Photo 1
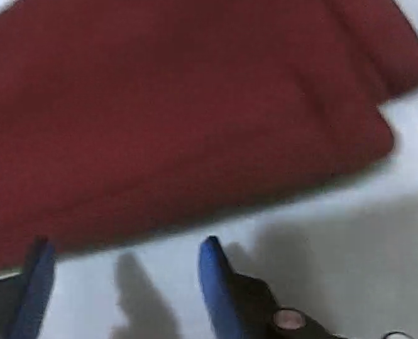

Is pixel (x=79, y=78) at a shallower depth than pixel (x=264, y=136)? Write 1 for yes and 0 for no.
0
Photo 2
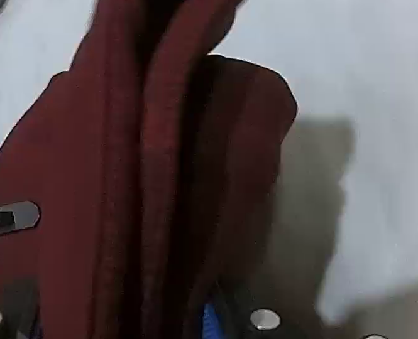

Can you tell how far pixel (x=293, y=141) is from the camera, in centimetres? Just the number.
23
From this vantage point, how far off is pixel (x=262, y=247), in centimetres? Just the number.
22
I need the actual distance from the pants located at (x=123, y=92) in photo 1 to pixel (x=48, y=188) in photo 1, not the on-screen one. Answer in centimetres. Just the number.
5
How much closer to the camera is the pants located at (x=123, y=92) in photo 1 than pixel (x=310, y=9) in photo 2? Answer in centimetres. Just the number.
10
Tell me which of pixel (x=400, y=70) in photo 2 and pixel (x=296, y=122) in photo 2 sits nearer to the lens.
pixel (x=400, y=70) in photo 2
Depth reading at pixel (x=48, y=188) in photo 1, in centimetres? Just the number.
15
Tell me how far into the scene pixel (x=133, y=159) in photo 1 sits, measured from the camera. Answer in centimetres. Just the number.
14
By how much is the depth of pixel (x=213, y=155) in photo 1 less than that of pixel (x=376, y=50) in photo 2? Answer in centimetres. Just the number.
7
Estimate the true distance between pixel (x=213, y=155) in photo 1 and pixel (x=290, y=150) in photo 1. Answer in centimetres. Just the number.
3
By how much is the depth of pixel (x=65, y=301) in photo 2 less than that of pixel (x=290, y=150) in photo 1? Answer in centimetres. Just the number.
5
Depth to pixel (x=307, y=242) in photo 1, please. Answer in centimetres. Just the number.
13
